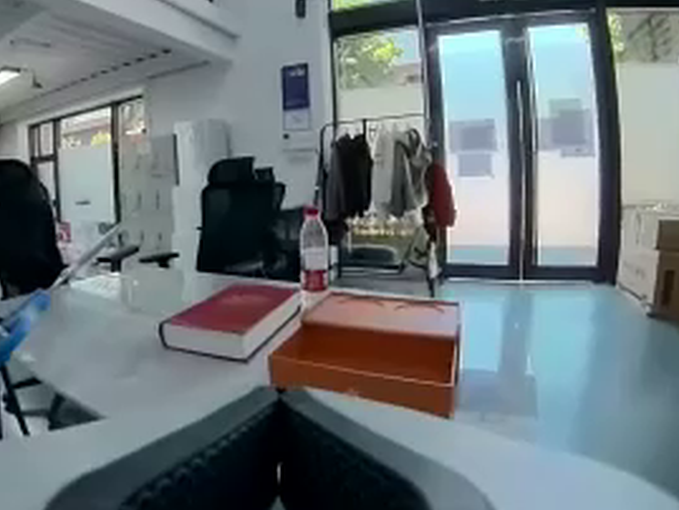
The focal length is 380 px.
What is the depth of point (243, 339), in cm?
58.0
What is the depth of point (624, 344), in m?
1.714
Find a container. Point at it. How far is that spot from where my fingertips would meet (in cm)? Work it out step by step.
Where the fingertips would meet: pixel (263, 379), depth ≈ 10.7 cm
Container: pixel (367, 342), depth ≈ 54.2 cm
Forward = object depth - fingertip depth = 54.2 - 10.7 = 43.5 cm
Right of the fingertips ≈ 12.6 cm
Down from the fingertips ≈ 15.9 cm
Distance = sqrt(forward^2 + right^2 + down^2) = sqrt(43.5^2 + 12.6^2 + 15.9^2) = 48.0 cm
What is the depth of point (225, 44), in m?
3.886
